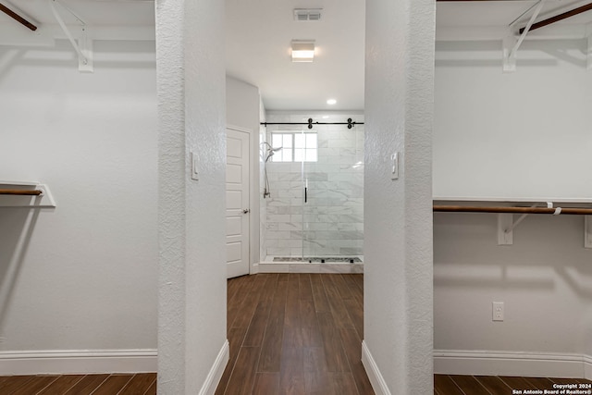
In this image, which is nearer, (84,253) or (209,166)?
(209,166)

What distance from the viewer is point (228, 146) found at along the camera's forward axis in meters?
3.68

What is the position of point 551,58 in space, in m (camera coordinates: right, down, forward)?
(1.60, -0.87, 1.75)

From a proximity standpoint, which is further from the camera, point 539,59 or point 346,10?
point 346,10

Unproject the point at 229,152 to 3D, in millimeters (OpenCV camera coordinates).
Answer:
(-889, -609, 3748)

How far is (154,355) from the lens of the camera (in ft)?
5.73

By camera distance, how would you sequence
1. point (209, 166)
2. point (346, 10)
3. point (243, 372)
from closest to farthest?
point (209, 166), point (243, 372), point (346, 10)

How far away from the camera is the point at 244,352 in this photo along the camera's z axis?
6.32ft

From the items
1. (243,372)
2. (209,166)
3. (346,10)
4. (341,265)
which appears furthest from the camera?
(341,265)

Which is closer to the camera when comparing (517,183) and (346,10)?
(517,183)

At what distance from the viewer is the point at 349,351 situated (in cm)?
195

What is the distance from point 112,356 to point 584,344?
2925 millimetres

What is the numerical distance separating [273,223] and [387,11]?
3578 millimetres

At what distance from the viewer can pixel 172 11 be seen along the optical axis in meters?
1.13

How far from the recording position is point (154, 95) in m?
1.77

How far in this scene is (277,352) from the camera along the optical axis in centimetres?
193

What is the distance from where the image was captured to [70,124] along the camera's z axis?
1763 millimetres

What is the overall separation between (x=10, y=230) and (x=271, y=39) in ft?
8.14

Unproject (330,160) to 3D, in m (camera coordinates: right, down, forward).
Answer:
(0.57, -0.61, 4.59)

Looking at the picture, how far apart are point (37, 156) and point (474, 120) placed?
2.78 meters

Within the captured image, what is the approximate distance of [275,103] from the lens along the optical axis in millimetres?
4434

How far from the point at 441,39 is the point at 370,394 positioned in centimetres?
214

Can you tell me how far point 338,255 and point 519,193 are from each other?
285 centimetres
